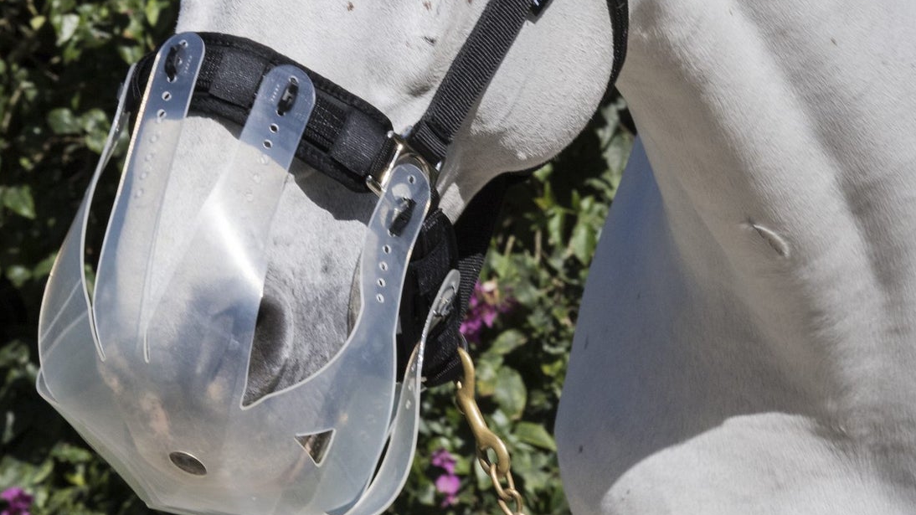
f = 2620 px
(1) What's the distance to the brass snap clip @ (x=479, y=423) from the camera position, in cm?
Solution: 151.0cm
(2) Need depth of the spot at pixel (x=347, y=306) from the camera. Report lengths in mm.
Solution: 1367mm
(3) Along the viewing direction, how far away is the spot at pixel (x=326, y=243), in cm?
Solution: 135.9cm
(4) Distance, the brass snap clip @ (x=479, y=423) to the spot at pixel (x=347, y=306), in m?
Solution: 0.176m
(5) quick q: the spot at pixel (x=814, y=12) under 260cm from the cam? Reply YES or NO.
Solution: YES
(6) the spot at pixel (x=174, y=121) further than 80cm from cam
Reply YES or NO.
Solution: YES
